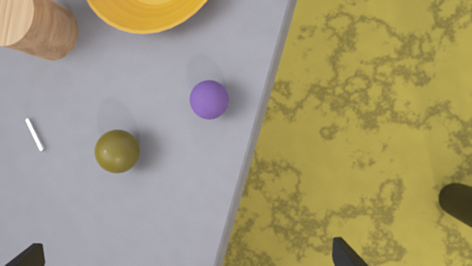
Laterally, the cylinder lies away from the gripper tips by 15 centimetres left.
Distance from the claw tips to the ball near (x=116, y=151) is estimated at 23 centimetres.
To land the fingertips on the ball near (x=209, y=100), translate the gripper 0 centimetres right, 1 centimetre up and 21 centimetres forward.
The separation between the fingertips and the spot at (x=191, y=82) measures 26 centimetres.
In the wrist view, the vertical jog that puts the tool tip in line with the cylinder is 7 centimetres up.
